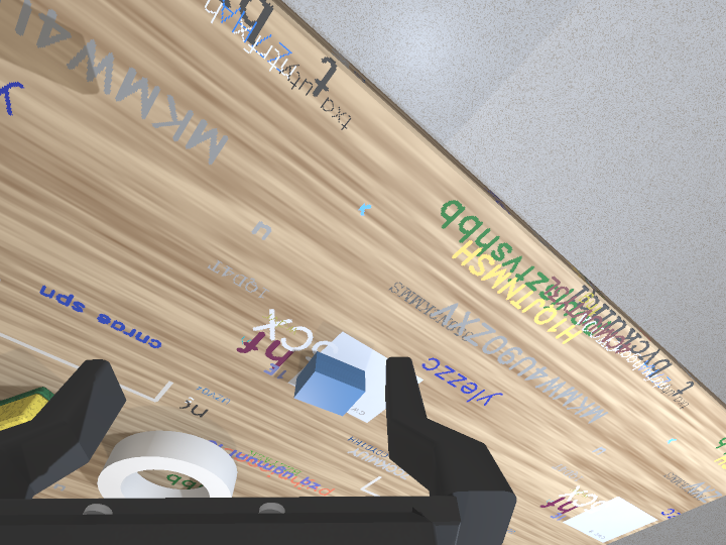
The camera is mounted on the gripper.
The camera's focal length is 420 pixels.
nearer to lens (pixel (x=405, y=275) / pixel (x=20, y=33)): pixel (x=20, y=33)
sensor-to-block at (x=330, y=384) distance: 30.1 cm
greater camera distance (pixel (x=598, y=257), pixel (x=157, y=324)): pixel (x=598, y=257)
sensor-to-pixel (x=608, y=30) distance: 102.3 cm
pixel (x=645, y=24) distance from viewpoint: 101.8 cm
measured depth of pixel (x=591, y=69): 107.1 cm
